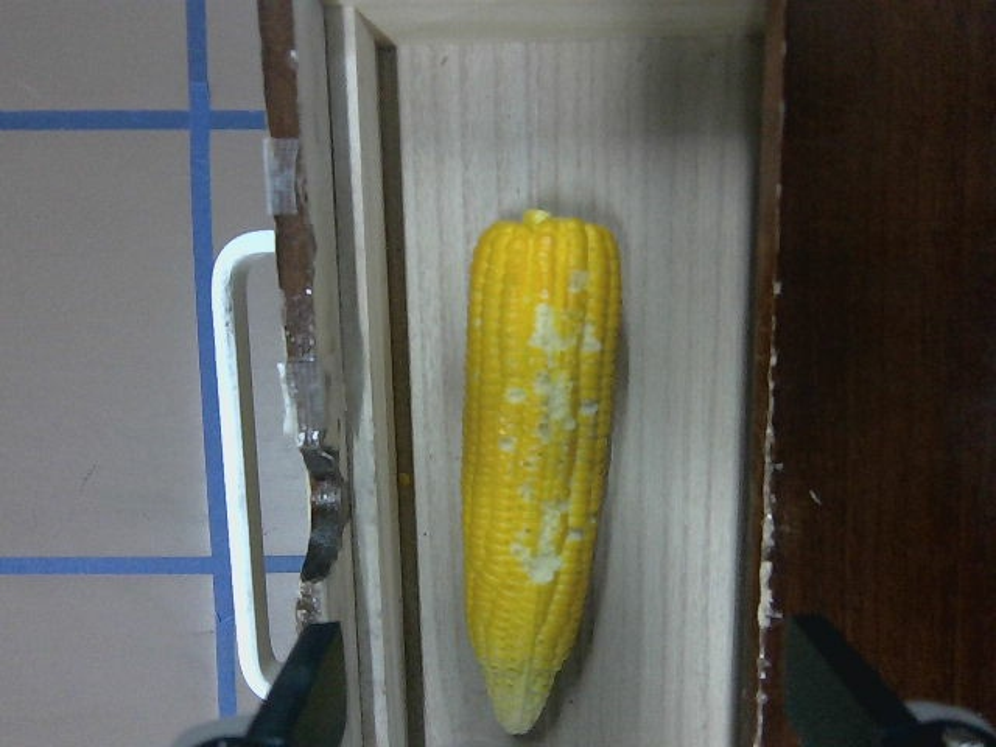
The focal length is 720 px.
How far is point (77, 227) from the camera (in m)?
0.382
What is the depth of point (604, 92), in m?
0.261
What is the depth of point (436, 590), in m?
0.284
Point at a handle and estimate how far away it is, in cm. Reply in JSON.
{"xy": [251, 248], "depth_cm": 23.7}
